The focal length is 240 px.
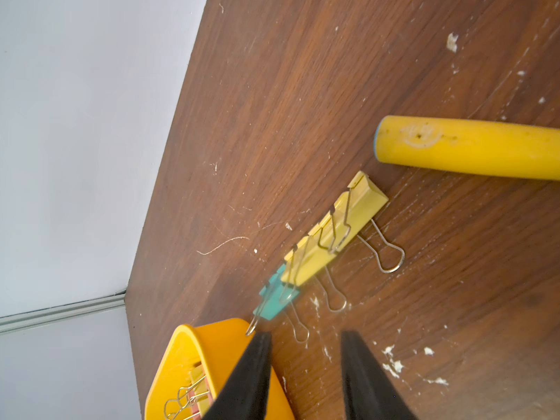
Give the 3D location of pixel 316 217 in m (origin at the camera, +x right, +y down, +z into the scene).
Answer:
(0.031, 0.006, 0.198)

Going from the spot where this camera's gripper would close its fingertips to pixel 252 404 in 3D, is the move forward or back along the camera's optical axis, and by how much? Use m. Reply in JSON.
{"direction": "back", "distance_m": 0.029}

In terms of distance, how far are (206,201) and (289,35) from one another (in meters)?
0.22

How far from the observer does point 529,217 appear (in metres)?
0.10

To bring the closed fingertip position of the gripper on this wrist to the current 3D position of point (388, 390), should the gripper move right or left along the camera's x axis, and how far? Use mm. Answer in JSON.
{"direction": "right", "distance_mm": 24}

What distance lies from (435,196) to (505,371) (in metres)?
0.09

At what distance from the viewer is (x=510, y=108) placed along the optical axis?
0.356 ft

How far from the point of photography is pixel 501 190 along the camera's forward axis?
0.364 feet

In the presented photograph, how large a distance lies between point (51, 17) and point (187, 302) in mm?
399

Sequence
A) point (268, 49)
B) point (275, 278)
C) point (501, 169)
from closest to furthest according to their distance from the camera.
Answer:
point (501, 169), point (275, 278), point (268, 49)

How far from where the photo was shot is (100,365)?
2.194 feet

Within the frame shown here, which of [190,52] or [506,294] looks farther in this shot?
[190,52]

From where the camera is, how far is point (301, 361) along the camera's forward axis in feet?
0.67

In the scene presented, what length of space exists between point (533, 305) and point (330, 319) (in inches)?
4.68

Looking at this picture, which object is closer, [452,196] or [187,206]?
[452,196]

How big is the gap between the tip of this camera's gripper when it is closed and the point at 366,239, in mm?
94

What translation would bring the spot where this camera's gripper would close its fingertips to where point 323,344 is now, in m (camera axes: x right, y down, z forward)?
(0.029, 0.050, 0.094)

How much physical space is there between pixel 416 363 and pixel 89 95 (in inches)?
20.80

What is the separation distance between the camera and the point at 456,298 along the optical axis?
4.87 inches

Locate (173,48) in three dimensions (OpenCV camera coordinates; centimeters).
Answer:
(-17.0, -24.3, 39.2)

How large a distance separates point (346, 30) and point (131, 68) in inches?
14.27

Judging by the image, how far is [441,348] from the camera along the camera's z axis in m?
0.13

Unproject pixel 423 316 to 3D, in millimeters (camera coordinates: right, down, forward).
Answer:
(86, 59, 135)

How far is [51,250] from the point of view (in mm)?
579

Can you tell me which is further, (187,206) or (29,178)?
(29,178)

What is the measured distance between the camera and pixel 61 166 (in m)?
0.46

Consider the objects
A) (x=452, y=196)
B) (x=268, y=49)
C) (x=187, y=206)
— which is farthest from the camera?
(x=187, y=206)
